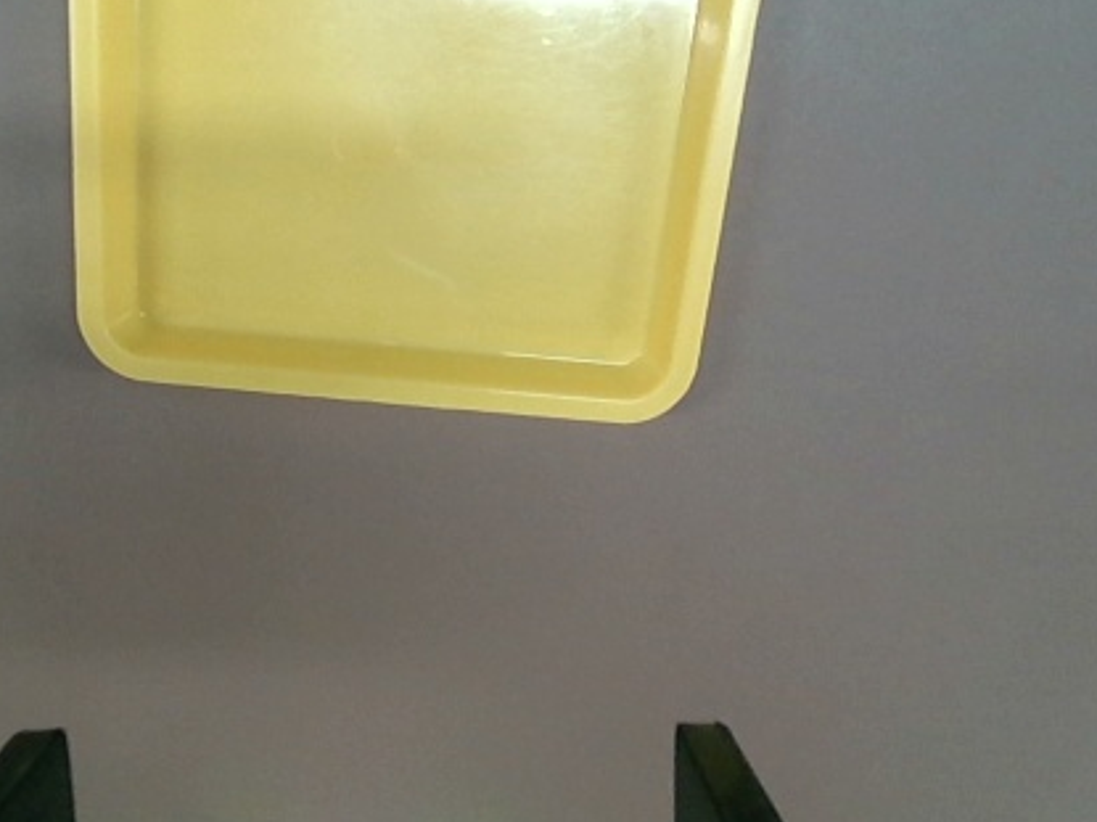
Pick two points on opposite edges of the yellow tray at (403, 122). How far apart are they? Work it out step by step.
Actual span ≈ 32.9 cm
Edge pixels: (76, 108), (729, 166)
Span in the image = √((729 - 76)² + (166 - 108)²) = 656 px
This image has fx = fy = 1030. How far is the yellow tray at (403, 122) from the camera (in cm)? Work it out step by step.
Distance = focal length · actual span / span in the image = 1030 · 32.9 / 656 = 51.7 cm
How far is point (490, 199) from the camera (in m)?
0.55
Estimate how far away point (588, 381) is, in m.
0.57
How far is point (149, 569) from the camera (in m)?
0.63
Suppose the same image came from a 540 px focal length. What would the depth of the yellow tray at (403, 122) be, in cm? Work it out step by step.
Distance = focal length · actual span / span in the image = 540 · 32.9 / 656 = 27.1 cm
